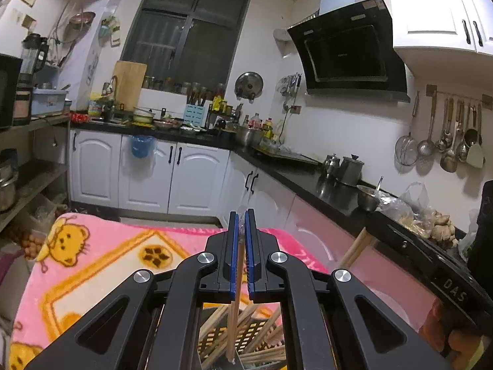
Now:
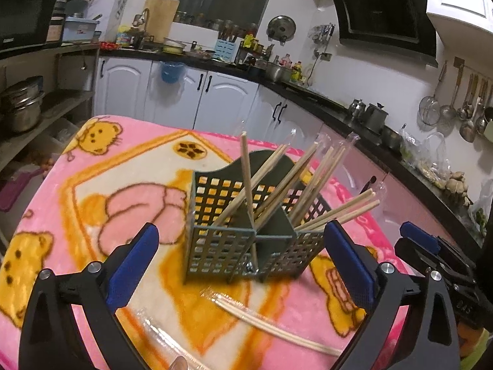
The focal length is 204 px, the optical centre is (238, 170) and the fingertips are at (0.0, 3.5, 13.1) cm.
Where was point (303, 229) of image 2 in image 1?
[258, 356]
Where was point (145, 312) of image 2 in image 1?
out of view
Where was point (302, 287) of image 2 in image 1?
out of view
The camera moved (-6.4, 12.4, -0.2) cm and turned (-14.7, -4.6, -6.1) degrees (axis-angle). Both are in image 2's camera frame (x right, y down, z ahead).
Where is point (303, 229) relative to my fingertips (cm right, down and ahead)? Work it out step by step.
Match in image 1: (258, 356)
Lens distortion: too large to triangulate
Depth ≈ 25.1 cm
Right of the camera ≈ 8.7 cm
Down from the camera ≈ 7.7 cm
From the fingertips = (right, down, depth) - fingertips = (8.7, 7.7, 25.1) - (0.0, 3.5, 13.1) = (8.7, 4.2, 12.0) cm
If I closed now, would that point be between the fingertips? no
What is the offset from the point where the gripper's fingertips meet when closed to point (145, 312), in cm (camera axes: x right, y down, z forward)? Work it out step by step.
Match in image 1: out of view, so can't triangulate
Depth ≈ 17.1 cm
Right of the camera ≈ -10.5 cm
Down from the camera ≈ 16.1 cm
From the fingertips = (right, down, depth) - fingertips = (-10.5, 16.1, 17.1) - (0.0, 3.5, 13.1) = (-10.5, 12.6, 4.0) cm
If I closed now, would that point be between the fingertips? no
